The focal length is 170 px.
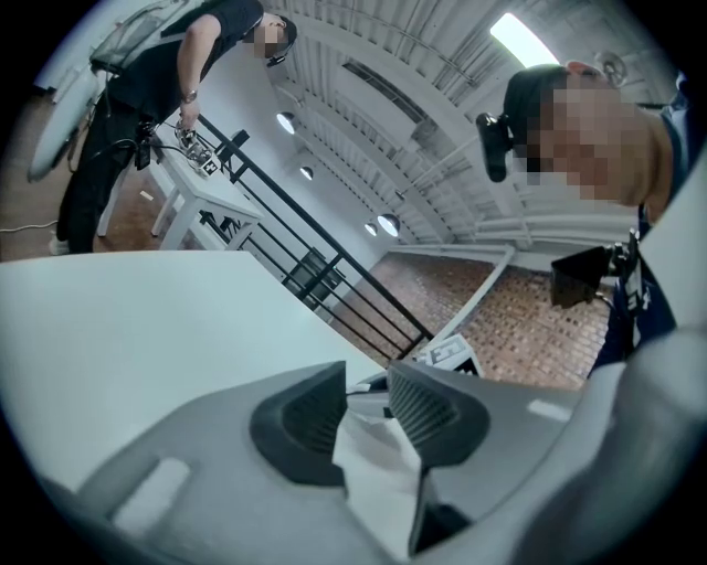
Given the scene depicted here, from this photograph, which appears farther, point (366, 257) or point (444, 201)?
point (366, 257)

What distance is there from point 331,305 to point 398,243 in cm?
327.3

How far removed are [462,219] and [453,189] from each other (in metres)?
0.625

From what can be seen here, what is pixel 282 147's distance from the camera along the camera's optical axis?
4154 mm

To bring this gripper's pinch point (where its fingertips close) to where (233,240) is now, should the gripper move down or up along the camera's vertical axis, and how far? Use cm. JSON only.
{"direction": "up", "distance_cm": 29.7}

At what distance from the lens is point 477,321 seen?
156.5cm

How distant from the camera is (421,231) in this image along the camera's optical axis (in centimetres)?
433.7

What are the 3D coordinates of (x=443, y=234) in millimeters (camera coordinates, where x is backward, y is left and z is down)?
(-3223, -1784, -945)

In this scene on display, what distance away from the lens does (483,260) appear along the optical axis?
84.30 inches

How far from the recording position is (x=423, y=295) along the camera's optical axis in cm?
277.7

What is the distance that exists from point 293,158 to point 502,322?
6.523 m

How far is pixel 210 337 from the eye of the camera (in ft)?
0.507

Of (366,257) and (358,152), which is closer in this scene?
(358,152)

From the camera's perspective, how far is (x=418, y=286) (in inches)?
122.78

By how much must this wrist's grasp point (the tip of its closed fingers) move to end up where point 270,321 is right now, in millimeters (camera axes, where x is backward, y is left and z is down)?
(-167, 170, 25)

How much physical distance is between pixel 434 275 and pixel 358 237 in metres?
3.003

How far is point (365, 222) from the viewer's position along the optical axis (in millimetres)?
5248

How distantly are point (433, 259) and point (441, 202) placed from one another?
1.191 metres

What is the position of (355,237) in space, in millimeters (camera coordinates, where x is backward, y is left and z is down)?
(-5250, 118, -1337)

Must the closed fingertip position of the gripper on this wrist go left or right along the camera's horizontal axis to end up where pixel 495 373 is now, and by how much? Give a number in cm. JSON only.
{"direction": "right", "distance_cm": 114.0}

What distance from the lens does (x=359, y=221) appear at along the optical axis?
17.061 feet

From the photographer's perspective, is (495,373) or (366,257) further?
(366,257)

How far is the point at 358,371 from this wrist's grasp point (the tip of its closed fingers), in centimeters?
32.2

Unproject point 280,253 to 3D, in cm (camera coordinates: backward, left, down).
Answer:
(-503.5, 254.4, -83.9)

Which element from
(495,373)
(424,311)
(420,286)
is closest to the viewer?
(495,373)

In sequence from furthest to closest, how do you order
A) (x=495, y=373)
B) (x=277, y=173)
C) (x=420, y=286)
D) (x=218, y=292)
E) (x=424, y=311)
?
(x=277, y=173) > (x=420, y=286) > (x=424, y=311) > (x=495, y=373) > (x=218, y=292)

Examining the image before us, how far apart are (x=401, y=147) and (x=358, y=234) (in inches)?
132.86
